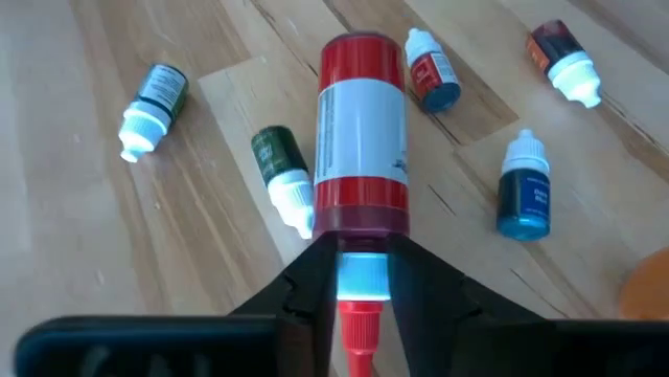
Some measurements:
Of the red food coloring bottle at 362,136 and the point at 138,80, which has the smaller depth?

red food coloring bottle at 362,136

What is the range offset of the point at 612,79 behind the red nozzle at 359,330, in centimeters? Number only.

7.7

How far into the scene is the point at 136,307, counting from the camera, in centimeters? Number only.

12.8

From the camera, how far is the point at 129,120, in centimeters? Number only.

14.7

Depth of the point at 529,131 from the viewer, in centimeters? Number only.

14.9

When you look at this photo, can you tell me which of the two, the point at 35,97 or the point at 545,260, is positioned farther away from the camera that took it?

point at 35,97

